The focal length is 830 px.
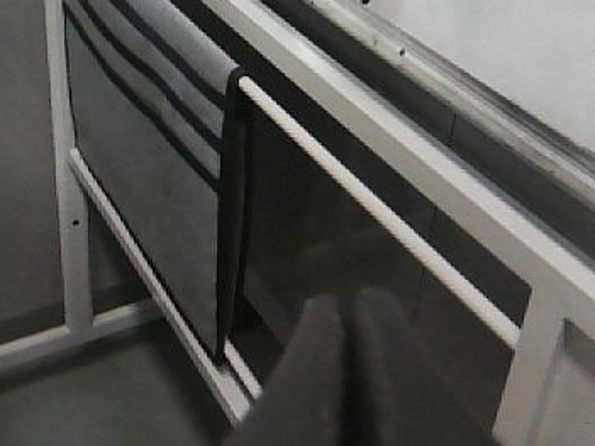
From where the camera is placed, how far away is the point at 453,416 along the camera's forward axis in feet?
0.270

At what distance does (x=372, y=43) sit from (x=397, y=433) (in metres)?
0.361

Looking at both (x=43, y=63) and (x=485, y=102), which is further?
(x=43, y=63)

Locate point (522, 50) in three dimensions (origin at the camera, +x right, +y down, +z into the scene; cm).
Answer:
(9.3, -7.1, 33.6)

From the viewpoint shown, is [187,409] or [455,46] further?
[187,409]

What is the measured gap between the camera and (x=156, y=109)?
707 millimetres

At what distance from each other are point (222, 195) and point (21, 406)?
74.0cm

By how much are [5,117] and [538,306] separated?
757mm

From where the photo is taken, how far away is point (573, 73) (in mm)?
317

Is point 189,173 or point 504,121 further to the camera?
point 189,173

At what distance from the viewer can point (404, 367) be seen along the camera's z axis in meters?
0.091

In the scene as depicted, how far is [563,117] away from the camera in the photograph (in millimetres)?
327

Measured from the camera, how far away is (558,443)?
0.385 m

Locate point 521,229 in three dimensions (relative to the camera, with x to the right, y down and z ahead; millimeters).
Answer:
(98, 3, 366)

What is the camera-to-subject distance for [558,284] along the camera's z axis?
1.145 ft

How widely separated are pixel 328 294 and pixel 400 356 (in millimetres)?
476

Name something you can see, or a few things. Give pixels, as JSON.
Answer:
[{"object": "dark fabric pouch", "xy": [151, 150]}]

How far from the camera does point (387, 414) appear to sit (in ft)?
0.273
